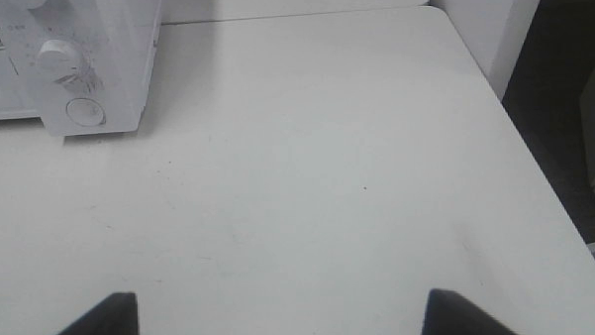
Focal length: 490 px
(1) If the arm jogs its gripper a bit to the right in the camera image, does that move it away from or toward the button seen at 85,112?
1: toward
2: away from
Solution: 2
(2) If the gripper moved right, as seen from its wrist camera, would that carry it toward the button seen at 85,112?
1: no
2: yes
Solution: 1
